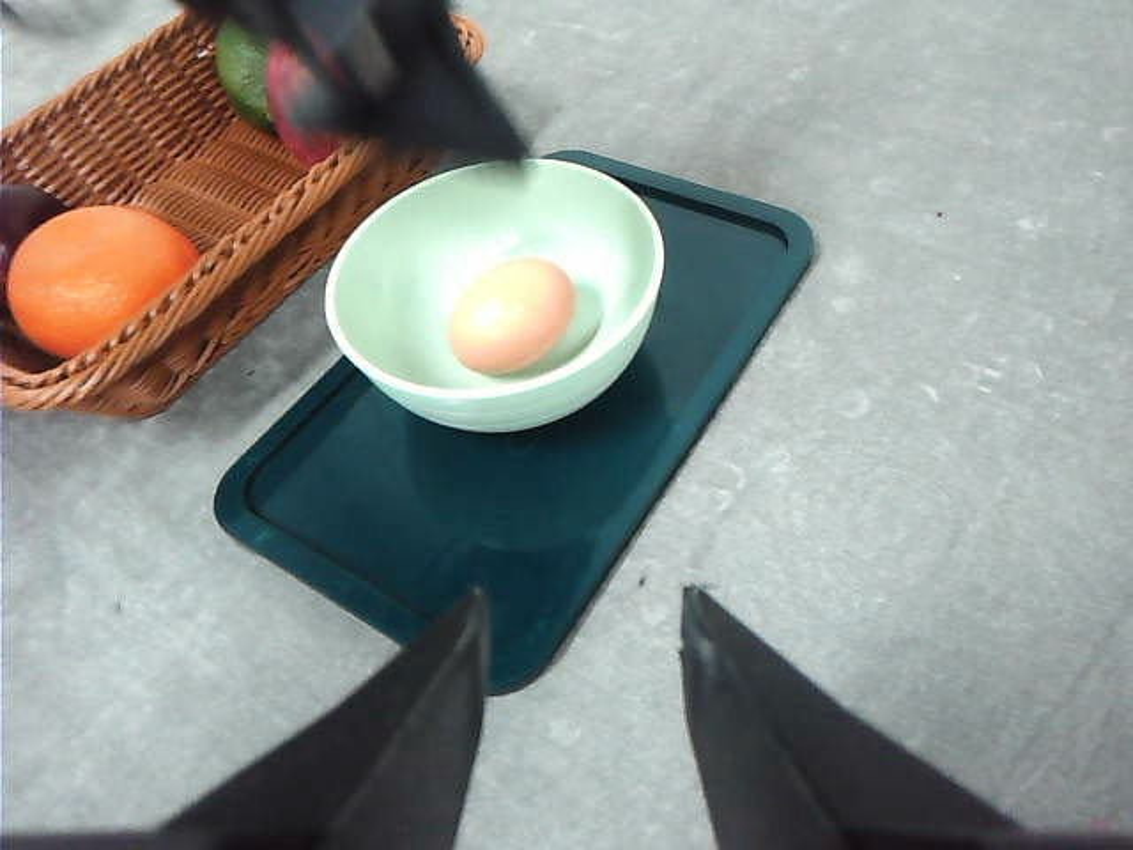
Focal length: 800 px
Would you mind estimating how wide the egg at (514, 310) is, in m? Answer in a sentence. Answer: Side to side, the width of the egg at (514, 310) is about 0.059 meters.
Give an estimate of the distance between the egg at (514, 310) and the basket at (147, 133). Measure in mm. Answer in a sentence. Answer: A straight line from the egg at (514, 310) to the basket at (147, 133) would be 271 millimeters long.
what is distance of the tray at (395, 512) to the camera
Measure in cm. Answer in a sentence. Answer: Measured from the camera, the tray at (395, 512) is 32.2 centimeters away.
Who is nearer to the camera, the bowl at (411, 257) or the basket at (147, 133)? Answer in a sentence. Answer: Between the basket at (147, 133) and the bowl at (411, 257), the nearer to the camera turns out to be the bowl.
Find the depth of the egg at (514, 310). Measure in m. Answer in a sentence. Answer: The egg at (514, 310) is at a depth of 0.337 meters.
